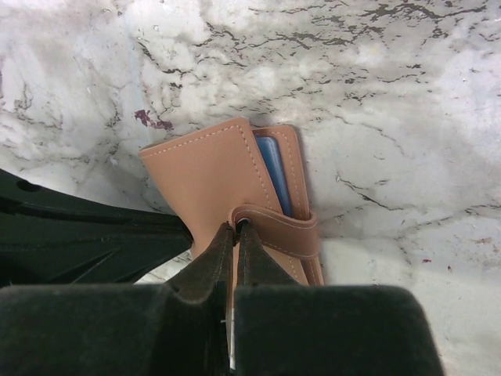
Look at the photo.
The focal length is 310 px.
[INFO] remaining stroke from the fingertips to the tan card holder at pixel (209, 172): 17 millimetres
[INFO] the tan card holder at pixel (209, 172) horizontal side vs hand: Left
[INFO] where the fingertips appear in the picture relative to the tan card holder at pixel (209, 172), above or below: Below
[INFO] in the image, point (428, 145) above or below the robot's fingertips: Above
